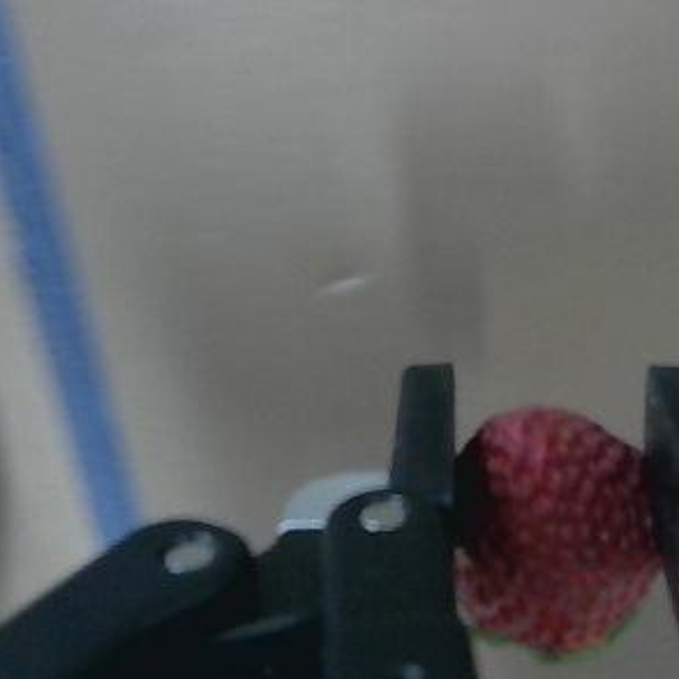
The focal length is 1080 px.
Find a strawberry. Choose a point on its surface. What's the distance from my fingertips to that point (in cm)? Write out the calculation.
Where the fingertips would meet: at (553, 442), depth ~ 15.9 cm
Strawberry: at (553, 530), depth ~ 13.6 cm
Ahead = object depth - fingertip depth = 13.6 - 15.9 = -2.3 cm
Right of the fingertips ~ -0.2 cm
Down from the fingertips ~ 0.5 cm
Total distance = sqrt(ahead**2 + right**2 + down**2) = sqrt((-2.3)**2 + (-0.2)**2 + 0.5**2) = 2.4 cm
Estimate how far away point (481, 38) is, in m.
0.165
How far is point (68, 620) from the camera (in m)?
0.096
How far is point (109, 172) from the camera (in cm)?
17.5
